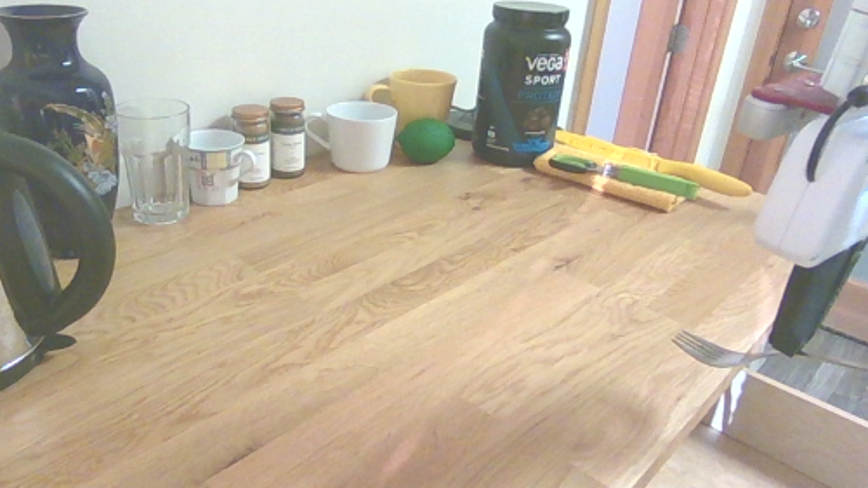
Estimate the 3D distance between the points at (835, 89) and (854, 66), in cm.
1.6
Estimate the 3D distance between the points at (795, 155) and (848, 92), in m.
0.062
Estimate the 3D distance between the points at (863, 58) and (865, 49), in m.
0.005
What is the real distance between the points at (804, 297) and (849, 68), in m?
0.150
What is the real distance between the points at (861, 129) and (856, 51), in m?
0.056
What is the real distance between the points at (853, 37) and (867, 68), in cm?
2.2
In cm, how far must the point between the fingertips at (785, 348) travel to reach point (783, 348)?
0.8
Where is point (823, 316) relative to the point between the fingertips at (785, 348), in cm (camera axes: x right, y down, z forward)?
1.3, -2.5, -2.0
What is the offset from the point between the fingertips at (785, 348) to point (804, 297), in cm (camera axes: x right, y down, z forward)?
-0.7, -3.9, -3.0
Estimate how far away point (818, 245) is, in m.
0.355
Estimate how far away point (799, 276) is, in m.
0.441
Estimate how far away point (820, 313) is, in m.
0.444
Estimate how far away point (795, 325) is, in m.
0.454
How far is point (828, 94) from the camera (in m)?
0.396
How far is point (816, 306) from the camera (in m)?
0.438
